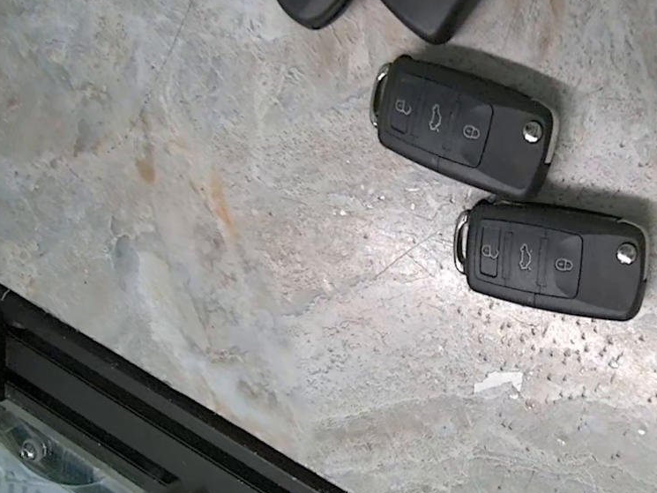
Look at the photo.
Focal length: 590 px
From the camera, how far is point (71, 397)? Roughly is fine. ~37 centimeters
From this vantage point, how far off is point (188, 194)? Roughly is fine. ~29 centimeters
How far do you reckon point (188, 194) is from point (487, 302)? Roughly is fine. ~14 centimeters
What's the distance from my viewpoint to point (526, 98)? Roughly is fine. ~19 centimeters
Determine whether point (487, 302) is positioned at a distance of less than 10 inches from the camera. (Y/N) Y
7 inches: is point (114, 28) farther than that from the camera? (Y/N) Y
